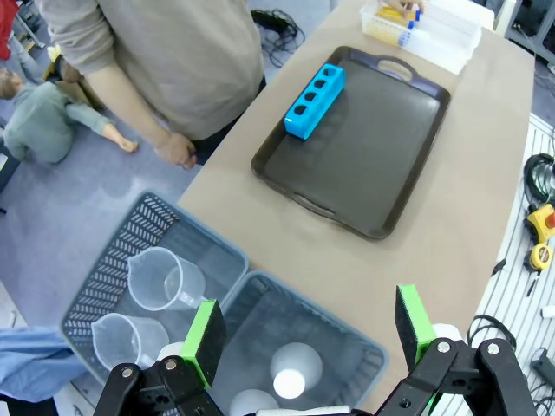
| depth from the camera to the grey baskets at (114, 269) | 49.9 cm |
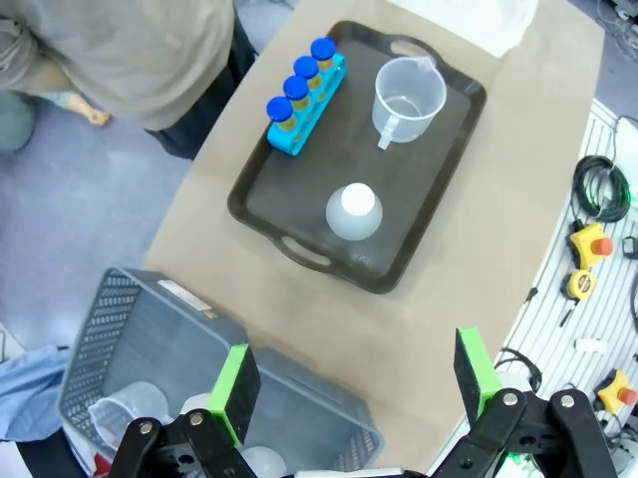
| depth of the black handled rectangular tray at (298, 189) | 56.1 cm |
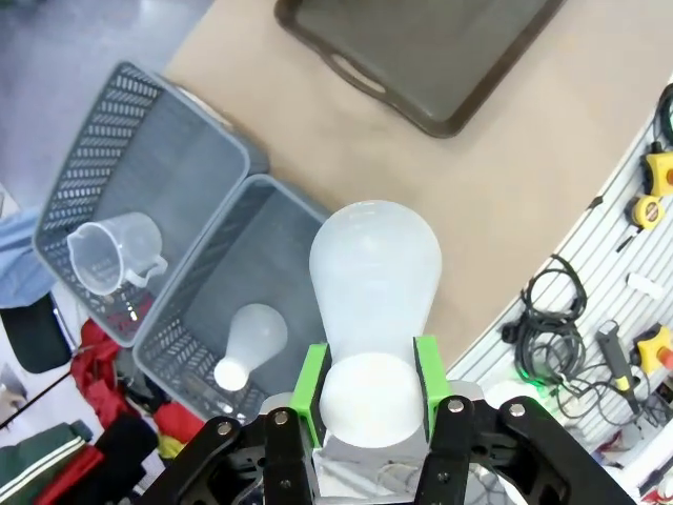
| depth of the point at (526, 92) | 43.7 cm |
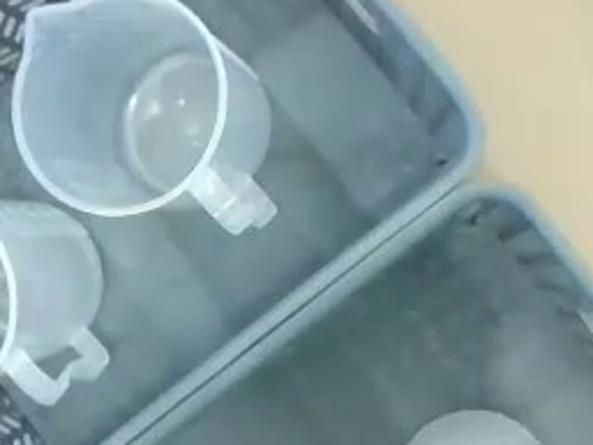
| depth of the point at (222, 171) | 35.2 cm |
